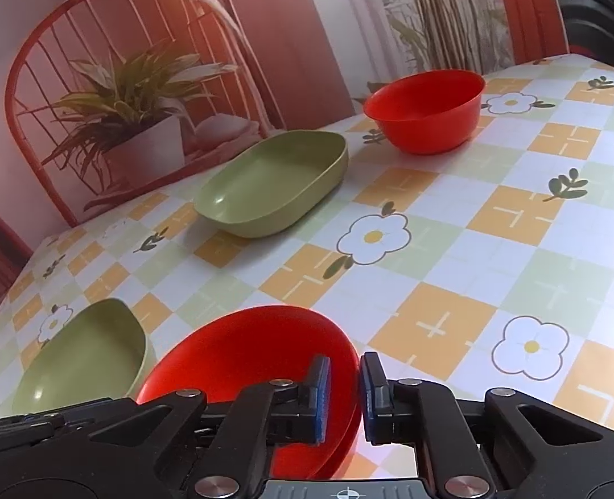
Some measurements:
the point at (285, 38) distance from lens:
22 in.
the point at (374, 2) distance from lens:
21 in.
the point at (318, 143) distance from lens:
17 in.
the point at (321, 27) distance from lens:
22 in.
the point at (246, 157) distance from lens:
18 in.
the point at (317, 433) distance from lens:
4 in.
